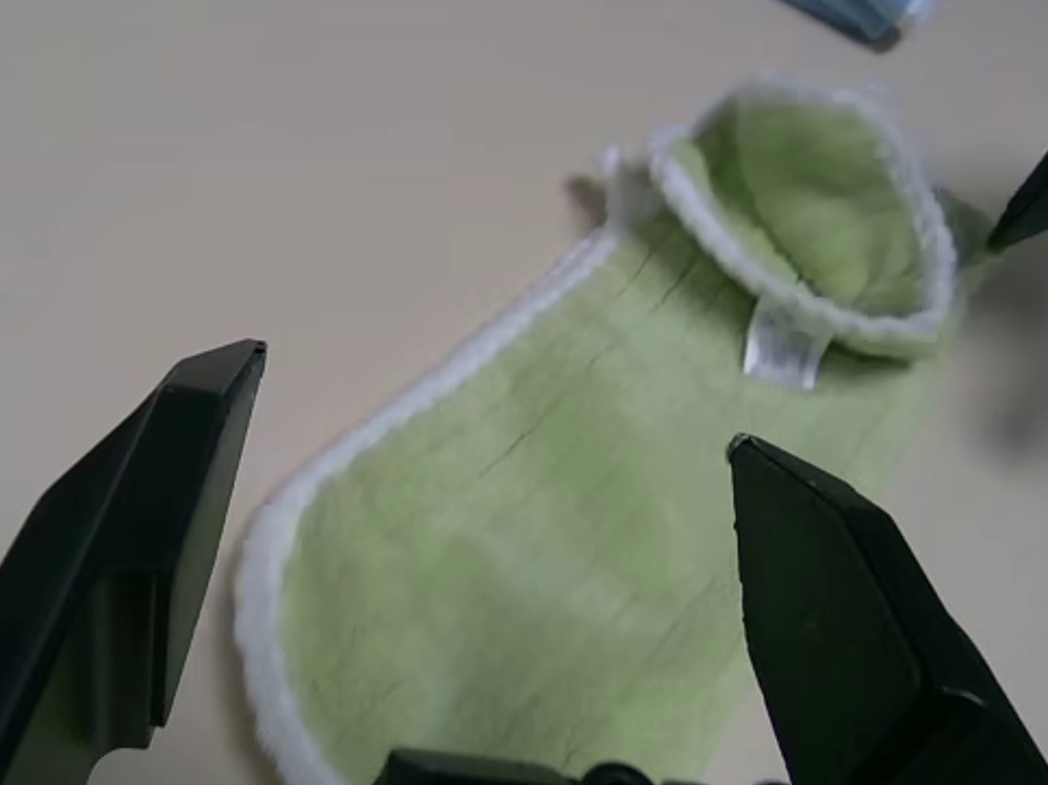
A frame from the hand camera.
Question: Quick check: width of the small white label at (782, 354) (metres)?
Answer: My estimate is 0.024 m.

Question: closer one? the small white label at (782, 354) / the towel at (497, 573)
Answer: It's the towel.

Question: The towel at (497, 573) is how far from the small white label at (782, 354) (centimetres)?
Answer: 12.6 cm

